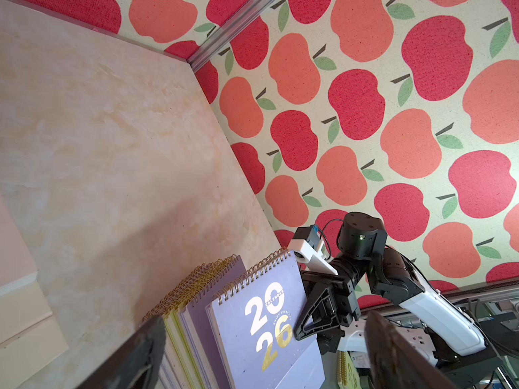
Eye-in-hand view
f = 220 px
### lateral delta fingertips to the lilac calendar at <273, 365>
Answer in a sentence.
Centering the tool tip on the lilac calendar at <273, 365> calls for a sideways translation of 0.6 inches right.

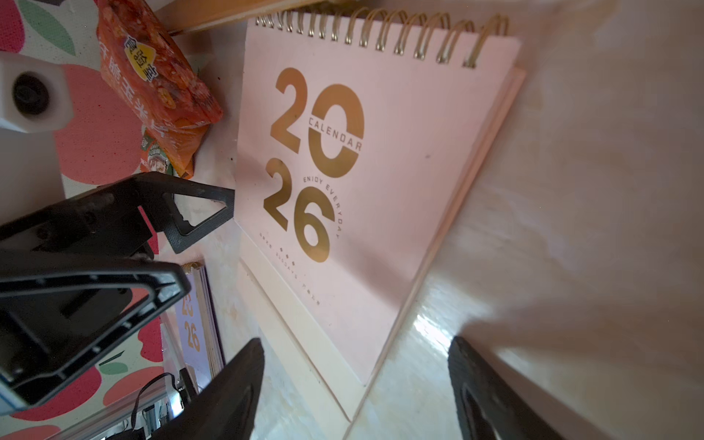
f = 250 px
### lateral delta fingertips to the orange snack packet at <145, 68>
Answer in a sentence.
Centering the tool tip on the orange snack packet at <145, 68> calls for a sideways translation of 6.5 inches left.

